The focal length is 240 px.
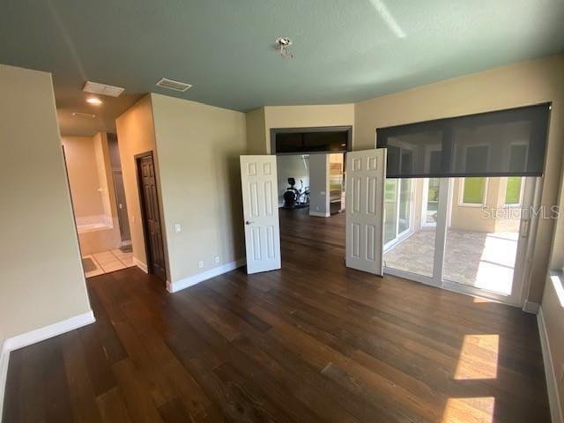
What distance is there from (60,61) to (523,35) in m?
4.09

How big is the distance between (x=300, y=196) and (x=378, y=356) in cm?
975

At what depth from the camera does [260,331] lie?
103 inches

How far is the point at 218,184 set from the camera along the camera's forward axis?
405 centimetres

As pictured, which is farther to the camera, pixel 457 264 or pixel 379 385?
pixel 457 264

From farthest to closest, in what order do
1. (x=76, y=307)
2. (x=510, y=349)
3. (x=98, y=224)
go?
1. (x=98, y=224)
2. (x=76, y=307)
3. (x=510, y=349)

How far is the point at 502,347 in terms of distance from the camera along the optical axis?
2.24 metres

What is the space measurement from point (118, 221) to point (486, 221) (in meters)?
8.06

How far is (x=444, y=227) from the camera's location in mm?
3289

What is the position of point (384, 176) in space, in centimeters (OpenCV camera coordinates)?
(154, -52, 357)

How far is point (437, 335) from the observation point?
2.44 m

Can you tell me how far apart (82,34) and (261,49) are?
1379 mm

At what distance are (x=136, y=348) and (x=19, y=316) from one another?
4.21 feet

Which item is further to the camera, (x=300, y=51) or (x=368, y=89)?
(x=368, y=89)

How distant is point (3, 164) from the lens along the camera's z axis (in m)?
2.32

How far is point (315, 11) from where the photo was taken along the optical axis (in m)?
1.64

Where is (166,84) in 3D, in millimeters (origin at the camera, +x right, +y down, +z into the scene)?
(-1393, -1531, 2865)

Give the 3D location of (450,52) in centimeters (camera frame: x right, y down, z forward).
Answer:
(161, -152, 228)

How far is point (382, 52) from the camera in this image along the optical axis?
225 centimetres

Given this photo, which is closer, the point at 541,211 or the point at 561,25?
the point at 561,25

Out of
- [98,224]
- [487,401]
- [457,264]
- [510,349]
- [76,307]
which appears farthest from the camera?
[98,224]

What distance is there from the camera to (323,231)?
693cm

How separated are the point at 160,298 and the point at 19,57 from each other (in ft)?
9.75
